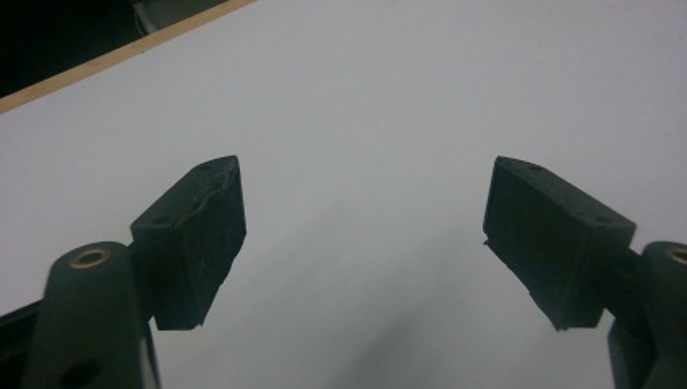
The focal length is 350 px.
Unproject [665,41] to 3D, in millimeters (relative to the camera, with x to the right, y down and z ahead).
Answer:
(244, -117, 266)

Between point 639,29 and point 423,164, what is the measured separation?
226mm

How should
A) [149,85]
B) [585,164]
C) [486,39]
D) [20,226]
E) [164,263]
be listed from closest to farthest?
1. [164,263]
2. [585,164]
3. [20,226]
4. [486,39]
5. [149,85]

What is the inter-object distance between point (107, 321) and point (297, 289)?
127mm

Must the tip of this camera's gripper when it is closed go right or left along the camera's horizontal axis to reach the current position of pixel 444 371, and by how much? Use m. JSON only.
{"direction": "right", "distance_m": 0.037}

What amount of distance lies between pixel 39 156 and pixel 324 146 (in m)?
0.245

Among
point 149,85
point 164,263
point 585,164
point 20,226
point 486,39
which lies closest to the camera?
point 164,263

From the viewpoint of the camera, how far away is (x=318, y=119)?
268 mm

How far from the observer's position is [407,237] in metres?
0.188

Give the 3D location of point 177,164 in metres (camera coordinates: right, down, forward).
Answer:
(-0.123, -0.022, 0.259)

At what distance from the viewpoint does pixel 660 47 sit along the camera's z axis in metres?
0.261

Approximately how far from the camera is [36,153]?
296 millimetres

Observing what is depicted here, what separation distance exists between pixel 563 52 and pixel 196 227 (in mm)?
310

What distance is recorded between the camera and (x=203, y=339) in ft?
0.551

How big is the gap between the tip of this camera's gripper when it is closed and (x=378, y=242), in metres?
0.087

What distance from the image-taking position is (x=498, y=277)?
0.166 metres

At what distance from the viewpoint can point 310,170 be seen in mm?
233

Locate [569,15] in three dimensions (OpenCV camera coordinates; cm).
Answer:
(20.1, -16.0, 31.1)

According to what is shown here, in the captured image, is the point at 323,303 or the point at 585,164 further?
the point at 585,164

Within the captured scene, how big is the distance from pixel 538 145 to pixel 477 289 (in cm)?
10.9

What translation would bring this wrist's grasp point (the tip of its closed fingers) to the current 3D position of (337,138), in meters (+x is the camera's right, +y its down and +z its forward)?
(-0.009, -0.035, 0.142)

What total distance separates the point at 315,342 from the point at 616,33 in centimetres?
33.0

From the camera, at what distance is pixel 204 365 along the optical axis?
160 mm

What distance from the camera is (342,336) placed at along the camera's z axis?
159 mm

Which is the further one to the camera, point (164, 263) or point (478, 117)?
point (478, 117)

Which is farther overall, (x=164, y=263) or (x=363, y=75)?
(x=363, y=75)

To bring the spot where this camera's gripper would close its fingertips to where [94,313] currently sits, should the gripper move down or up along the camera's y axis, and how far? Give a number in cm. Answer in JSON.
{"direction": "down", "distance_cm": 2.4}
